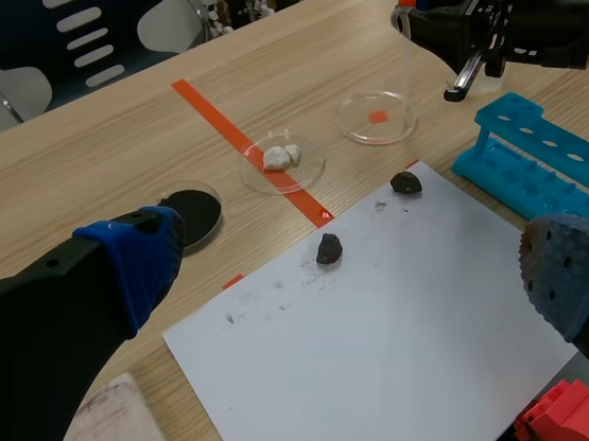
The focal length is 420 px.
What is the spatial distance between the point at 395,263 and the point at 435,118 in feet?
0.679

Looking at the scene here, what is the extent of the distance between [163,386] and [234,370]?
5.3 cm

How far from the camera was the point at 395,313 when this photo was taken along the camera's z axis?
32.8cm

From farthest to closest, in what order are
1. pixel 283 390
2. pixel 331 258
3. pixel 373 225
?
pixel 373 225
pixel 331 258
pixel 283 390

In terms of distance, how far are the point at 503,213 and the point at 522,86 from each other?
21.2 centimetres

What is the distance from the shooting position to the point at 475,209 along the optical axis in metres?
0.385

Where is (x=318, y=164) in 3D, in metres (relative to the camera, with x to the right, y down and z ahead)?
(0.026, -0.059, 0.441)

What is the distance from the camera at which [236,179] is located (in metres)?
0.439

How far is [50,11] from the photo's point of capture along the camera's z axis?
939mm

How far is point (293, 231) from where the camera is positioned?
389mm

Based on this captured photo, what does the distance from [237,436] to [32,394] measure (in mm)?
245

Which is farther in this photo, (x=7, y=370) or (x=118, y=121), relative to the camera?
(x=118, y=121)

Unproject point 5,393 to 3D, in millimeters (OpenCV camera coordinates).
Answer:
(-44, 27, 64)

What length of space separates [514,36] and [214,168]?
0.987 ft

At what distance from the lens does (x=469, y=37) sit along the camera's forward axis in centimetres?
30.6

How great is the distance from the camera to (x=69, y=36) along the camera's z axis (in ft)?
3.276

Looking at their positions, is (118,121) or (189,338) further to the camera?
(118,121)

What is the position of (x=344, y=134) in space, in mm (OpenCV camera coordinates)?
(56, -97, 468)

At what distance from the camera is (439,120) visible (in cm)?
47.1

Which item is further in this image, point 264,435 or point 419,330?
point 419,330

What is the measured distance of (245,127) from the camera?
49.1 centimetres

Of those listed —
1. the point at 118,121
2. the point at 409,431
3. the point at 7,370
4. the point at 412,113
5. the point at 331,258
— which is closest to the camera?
the point at 7,370

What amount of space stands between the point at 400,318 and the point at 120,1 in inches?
41.50
